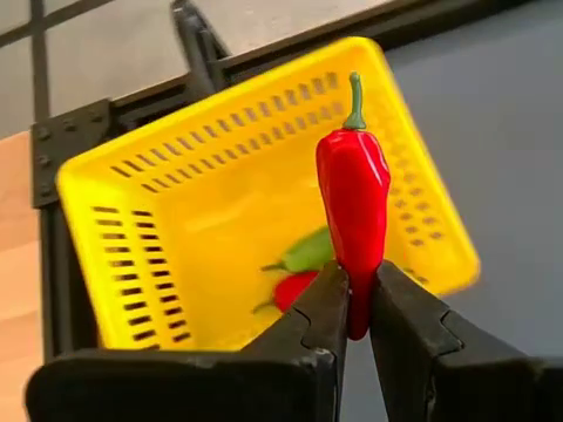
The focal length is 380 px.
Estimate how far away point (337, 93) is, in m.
0.19
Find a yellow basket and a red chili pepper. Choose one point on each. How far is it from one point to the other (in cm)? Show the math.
Yellow basket: pixel (158, 223), depth ~ 21.6 cm
Red chili pepper: pixel (353, 199), depth ~ 9.3 cm
Difference across the image ~ 9.8 cm
Depth difference = 21.6 - 9.3 = 12.3 cm
Distance = sqrt(difference across the image**2 + depth difference**2) = sqrt(9.8**2 + 12.3**2) = 15.7 cm
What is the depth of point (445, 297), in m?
0.20
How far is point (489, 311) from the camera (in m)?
0.19
